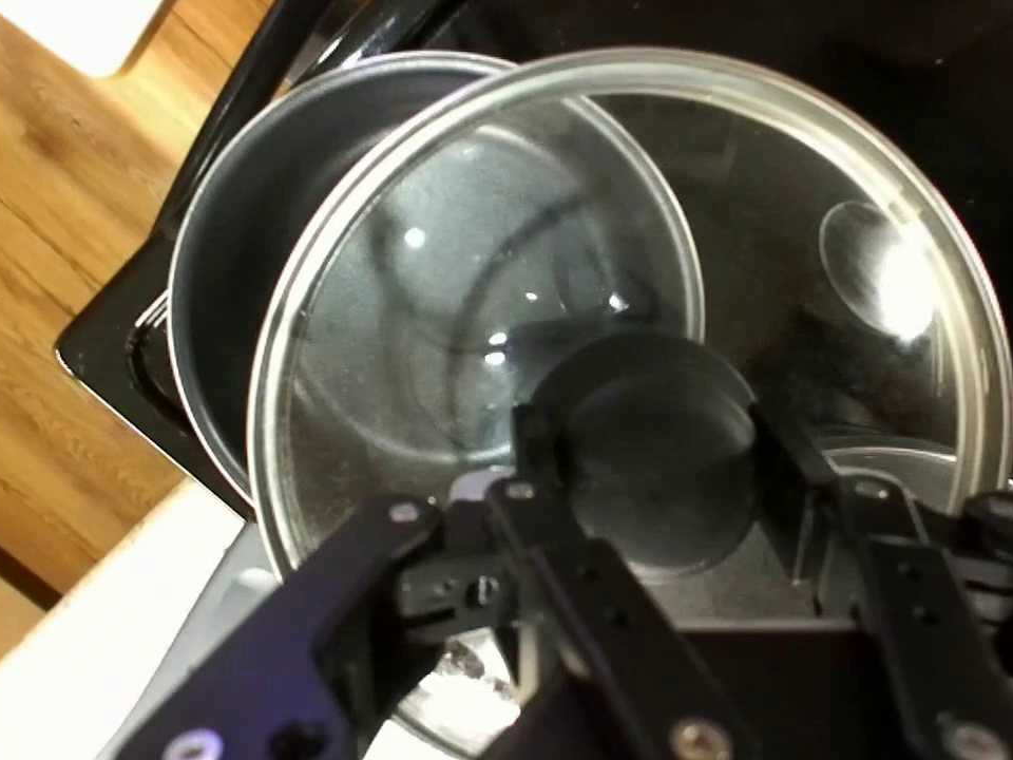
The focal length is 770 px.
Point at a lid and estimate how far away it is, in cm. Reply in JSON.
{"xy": [690, 207], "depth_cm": 21.1}
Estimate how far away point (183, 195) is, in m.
0.41
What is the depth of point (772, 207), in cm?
20.7
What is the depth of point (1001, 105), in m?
0.36
